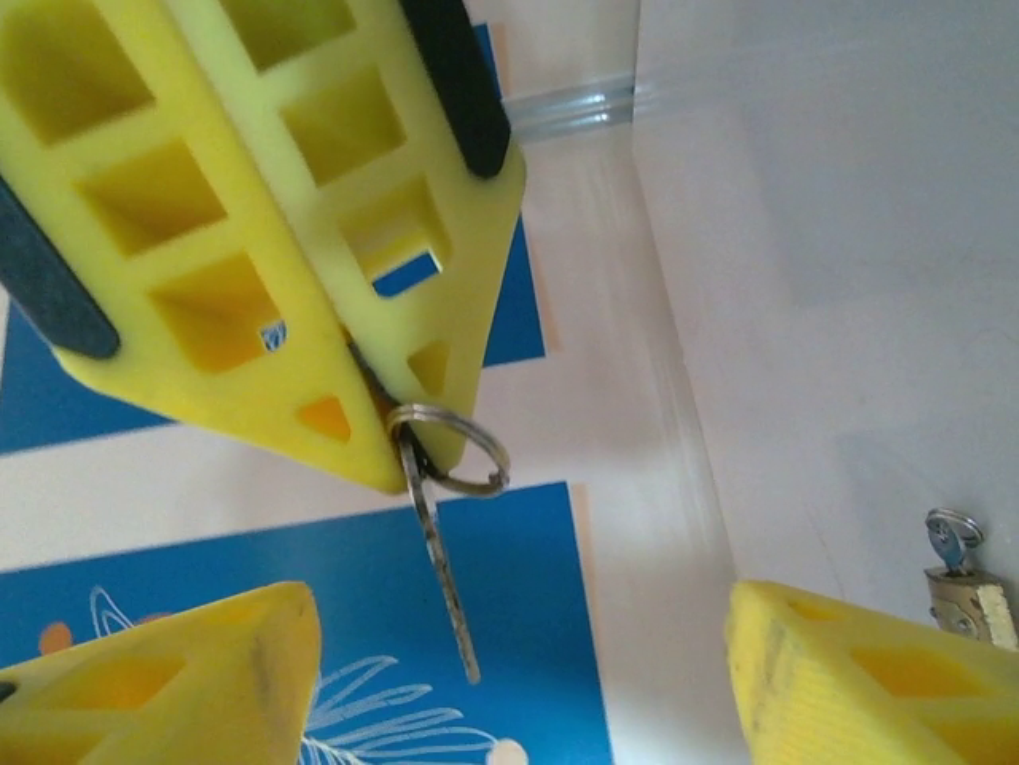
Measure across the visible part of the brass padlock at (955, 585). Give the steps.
Physical size ≈ 1.7 cm
Edges: (931, 593), (988, 575)
Size in pixels = sqrt((988 - 931)^2 + (593 - 575)^2) = 60 px
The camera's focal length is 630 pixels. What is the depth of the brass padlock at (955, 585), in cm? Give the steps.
Depth = focal length * physical size / size in pixels = 630 * 1.7 / 60 = 17.9 cm
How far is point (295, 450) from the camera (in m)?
0.074
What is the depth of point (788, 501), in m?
0.349
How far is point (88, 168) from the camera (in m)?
0.062
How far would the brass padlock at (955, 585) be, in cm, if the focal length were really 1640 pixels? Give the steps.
Depth = focal length * physical size / size in pixels = 1640 * 1.7 / 60 = 46.5 cm
